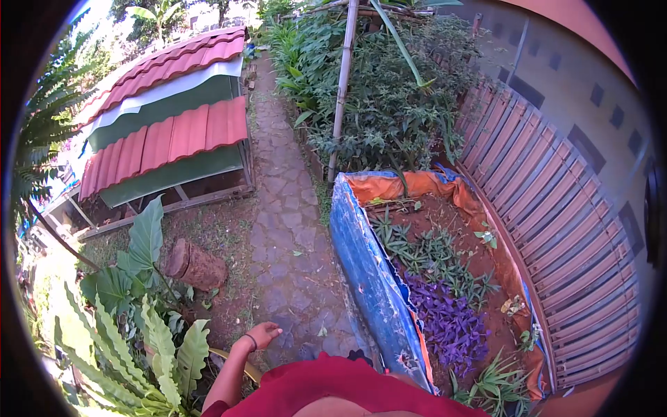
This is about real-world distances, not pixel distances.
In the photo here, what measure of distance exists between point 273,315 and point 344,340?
0.57 m

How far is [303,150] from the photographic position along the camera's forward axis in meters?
2.78

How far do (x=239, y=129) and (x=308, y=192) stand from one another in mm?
1138

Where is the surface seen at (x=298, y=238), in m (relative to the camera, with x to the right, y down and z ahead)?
(-0.342, 0.218, 1.872)

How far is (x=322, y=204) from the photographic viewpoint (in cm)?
215.4

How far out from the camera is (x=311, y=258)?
1.77 meters

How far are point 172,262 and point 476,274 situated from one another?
2.41 metres

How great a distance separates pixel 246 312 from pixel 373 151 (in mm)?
1637

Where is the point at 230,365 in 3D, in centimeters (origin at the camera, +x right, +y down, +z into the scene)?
(-24.4, 34.8, 35.4)

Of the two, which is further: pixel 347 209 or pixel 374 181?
pixel 374 181

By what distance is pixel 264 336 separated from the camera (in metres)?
0.49

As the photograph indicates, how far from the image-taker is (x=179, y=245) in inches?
43.99

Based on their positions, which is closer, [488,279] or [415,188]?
[488,279]

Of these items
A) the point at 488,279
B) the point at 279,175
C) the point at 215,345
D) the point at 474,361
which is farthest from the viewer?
the point at 279,175

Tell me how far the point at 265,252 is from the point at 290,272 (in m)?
0.28

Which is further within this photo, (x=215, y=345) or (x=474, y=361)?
(x=215, y=345)

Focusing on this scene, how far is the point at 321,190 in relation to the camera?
7.161 ft

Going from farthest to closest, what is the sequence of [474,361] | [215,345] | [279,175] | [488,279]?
[279,175] → [488,279] → [215,345] → [474,361]

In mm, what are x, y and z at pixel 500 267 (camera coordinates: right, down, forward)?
(1587, 519, 1574)

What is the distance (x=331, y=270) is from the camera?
172.0cm

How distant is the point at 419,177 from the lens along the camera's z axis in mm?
1762

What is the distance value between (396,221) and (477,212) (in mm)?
938

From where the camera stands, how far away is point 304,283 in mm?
1623
